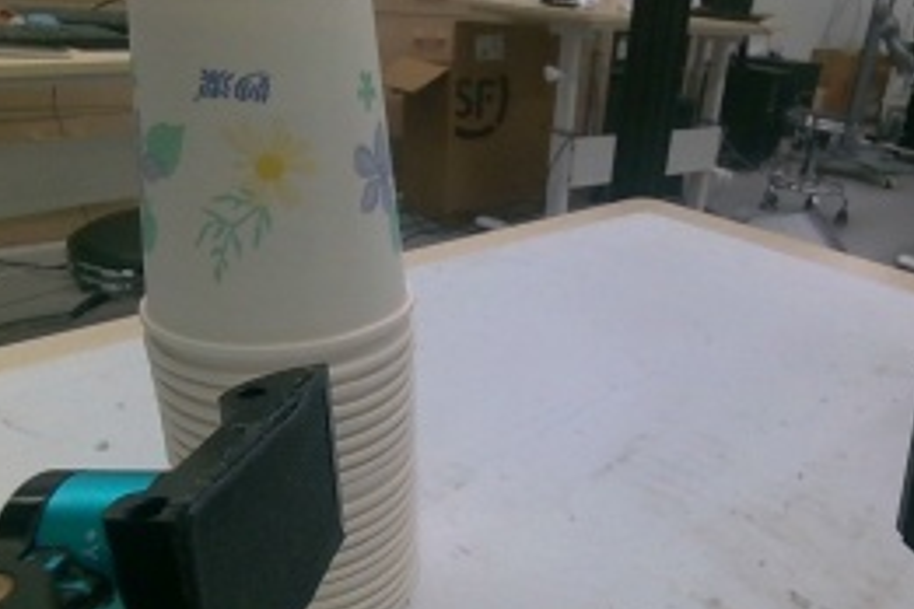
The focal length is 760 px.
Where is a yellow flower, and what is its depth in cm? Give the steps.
Location: (271, 148)
Endpoints: (263, 132), (287, 205)
Apparent span = √((287 - 263)² + (205 - 132)²) = 77 px
Actual span ≈ 1.6 cm
Distance from the camera = focal length · actual span / apparent span = 760 · 1.6 / 77 = 15.8 cm
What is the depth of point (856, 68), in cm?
451.9
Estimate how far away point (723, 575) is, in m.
0.278
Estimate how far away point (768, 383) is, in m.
0.420
